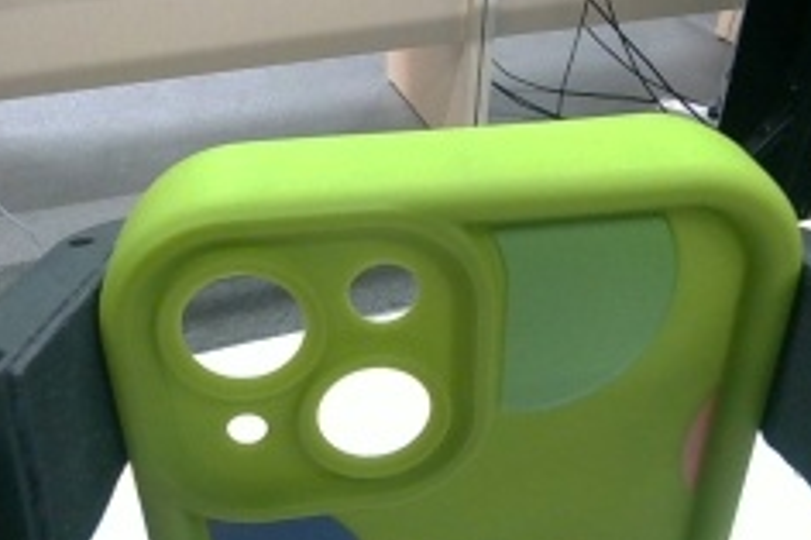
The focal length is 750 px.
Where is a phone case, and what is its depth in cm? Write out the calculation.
Pixel: (475, 459)
Endpoints: (111, 366), (771, 366)
Size in pixels = 771 - 111 = 660 px
Actual size ≈ 7.5 cm
Depth = focal length · actual size / size in pixels = 750 · 7.5 / 660 = 8.5 cm
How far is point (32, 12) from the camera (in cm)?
138.1
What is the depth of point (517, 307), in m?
0.082
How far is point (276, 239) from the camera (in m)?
0.077
